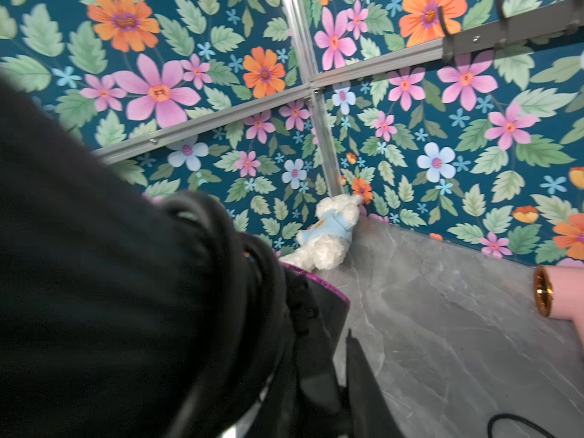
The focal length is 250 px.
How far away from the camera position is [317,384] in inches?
2.77

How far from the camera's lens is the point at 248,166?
683 mm

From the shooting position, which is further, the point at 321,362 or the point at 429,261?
the point at 429,261

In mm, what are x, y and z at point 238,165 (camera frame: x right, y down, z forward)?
(-137, -133, 667)

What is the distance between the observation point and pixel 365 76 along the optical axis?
536 millimetres

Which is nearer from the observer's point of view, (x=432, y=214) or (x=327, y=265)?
(x=327, y=265)

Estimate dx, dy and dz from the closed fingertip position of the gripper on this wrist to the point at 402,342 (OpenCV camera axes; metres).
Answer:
(0.181, 0.150, 0.314)

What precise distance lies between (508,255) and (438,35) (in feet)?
1.382

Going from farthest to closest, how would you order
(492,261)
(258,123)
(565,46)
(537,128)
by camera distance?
(258,123) → (492,261) → (537,128) → (565,46)

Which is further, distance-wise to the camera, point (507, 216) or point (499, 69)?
point (507, 216)

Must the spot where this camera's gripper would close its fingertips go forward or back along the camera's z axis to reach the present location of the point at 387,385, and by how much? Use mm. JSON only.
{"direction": "forward", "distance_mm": 272}

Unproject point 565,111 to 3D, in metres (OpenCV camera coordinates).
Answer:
(0.397, -0.146, 0.312)

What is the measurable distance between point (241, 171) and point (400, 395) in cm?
56.7

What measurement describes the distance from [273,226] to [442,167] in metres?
0.480

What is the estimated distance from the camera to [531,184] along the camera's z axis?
1.259 feet

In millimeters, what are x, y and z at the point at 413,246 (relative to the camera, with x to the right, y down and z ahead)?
(308, 64, 592)

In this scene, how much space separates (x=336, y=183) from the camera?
31.90 inches

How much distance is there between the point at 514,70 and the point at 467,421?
1.554 feet

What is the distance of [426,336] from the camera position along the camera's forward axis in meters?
0.405

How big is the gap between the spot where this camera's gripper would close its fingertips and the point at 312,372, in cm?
2.3

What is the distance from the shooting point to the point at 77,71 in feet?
1.548

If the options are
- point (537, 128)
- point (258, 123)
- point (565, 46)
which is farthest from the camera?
point (258, 123)

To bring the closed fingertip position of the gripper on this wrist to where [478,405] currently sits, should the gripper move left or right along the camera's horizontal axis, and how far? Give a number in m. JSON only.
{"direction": "right", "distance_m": 0.238}

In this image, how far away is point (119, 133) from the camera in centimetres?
52.3

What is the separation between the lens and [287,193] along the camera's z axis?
30.15 inches

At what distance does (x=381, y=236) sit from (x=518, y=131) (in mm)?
370

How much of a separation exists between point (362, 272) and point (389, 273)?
2.42 inches
